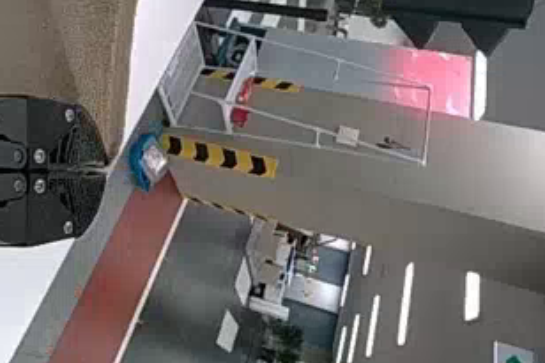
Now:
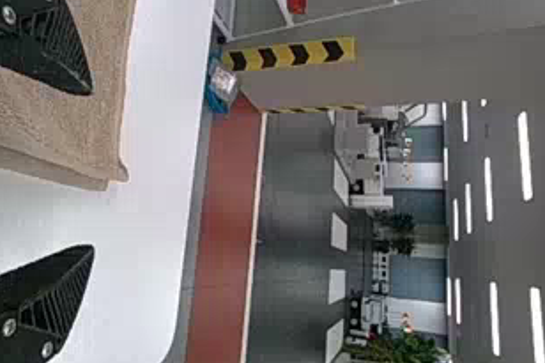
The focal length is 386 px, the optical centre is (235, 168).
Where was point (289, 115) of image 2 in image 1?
[208, 208]
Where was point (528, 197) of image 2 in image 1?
[401, 342]
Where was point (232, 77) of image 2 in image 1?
[164, 158]
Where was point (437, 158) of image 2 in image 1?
[339, 282]
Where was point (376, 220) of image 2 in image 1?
[268, 327]
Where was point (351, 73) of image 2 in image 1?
[271, 189]
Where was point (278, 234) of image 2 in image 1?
[164, 319]
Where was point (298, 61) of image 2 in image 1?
[226, 164]
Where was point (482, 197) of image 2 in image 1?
[366, 331]
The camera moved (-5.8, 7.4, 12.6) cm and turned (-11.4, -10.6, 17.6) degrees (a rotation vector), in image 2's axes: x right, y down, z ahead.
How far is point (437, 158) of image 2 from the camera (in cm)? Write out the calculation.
Same point in image 1: (339, 282)
Lens distortion: small
Without the rotation = (339, 282) rotated by (11.4, 10.6, -17.6) degrees = (435, 159)
Parallax in x = 435 - 437 = -2 px, too small to triangulate
Depth ≈ 1276.8 cm
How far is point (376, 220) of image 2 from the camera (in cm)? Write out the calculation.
Same point in image 1: (268, 327)
Lens distortion: small
Without the rotation = (268, 327) rotated by (11.4, 10.6, -17.6) degrees = (372, 221)
Parallax in x = 372 - 376 = -4 px, too small to triangulate
Depth ≈ 1318.0 cm
